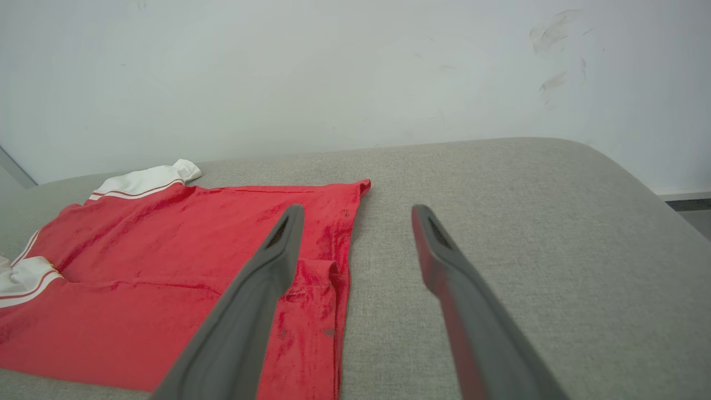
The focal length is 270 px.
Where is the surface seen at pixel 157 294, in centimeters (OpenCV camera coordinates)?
(-18.0, 8.9, 24.2)

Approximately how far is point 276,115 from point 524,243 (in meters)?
0.53

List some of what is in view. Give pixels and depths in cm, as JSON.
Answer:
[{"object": "pale wall", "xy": [333, 71], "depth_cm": 53.5}]

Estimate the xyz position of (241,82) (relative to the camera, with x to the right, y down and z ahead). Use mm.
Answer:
(-235, -237, 560)

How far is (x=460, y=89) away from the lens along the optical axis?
538mm

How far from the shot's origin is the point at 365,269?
23.9 centimetres

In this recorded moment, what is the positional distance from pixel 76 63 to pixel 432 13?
2.461ft

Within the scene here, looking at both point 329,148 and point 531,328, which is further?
point 329,148

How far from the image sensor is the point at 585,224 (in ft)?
0.84

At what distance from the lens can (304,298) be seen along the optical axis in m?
0.22

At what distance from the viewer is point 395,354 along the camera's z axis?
185 mm

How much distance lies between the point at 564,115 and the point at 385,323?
0.60 meters

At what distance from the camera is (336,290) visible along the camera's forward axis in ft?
0.71

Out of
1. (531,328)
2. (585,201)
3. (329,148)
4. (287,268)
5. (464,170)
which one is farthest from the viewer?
(329,148)

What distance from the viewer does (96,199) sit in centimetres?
39.1

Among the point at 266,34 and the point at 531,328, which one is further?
the point at 266,34

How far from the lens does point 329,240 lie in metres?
0.25

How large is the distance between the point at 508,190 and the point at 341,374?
255 millimetres
